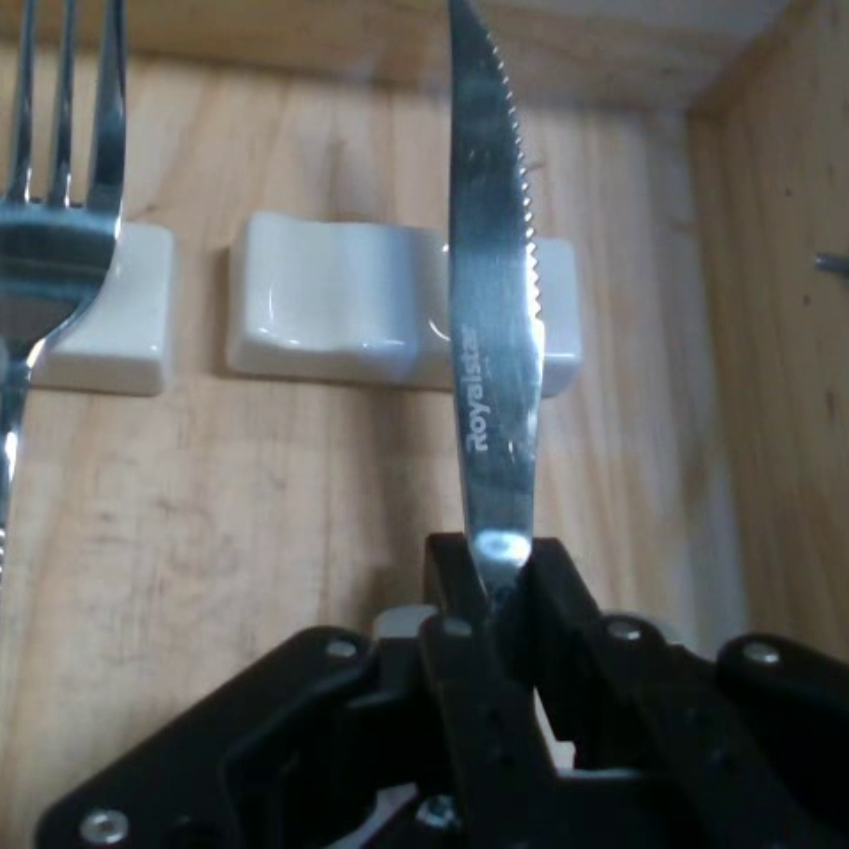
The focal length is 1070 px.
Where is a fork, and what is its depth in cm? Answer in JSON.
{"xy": [25, 229], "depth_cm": 20.7}
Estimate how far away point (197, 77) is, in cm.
25.7
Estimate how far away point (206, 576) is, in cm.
21.5
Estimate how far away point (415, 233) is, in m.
0.23
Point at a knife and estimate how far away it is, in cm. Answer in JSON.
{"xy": [488, 266], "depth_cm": 18.5}
